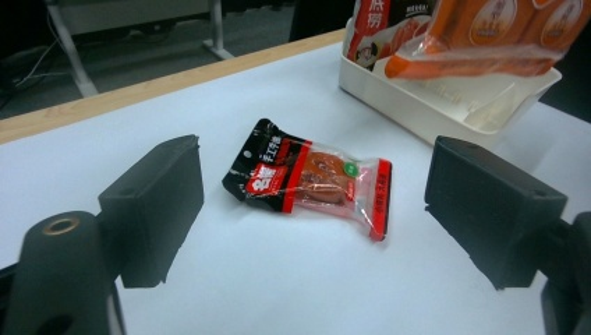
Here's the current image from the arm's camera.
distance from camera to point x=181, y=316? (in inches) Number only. 8.1
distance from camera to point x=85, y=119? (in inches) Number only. 14.0
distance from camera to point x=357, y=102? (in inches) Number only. 16.8
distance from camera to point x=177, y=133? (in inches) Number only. 13.4
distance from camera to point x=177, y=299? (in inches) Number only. 8.4
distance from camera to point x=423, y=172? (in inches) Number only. 13.3
